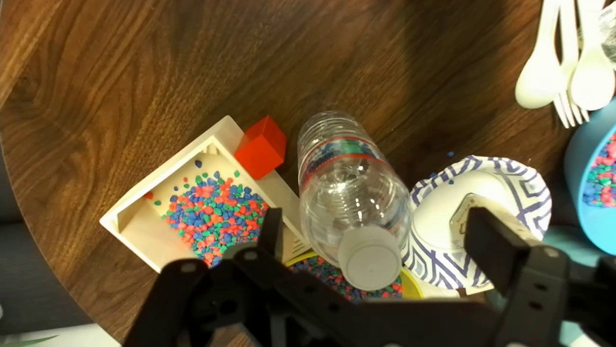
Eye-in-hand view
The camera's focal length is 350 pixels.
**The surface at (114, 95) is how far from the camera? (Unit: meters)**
0.320

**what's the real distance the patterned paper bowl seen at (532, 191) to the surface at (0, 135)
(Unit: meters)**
0.506

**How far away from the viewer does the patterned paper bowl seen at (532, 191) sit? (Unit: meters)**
0.336

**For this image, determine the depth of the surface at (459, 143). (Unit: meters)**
0.348

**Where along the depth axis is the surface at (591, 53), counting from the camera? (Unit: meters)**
0.303

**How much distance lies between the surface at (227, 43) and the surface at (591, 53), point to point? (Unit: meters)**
0.312

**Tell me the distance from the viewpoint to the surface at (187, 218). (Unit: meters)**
0.369

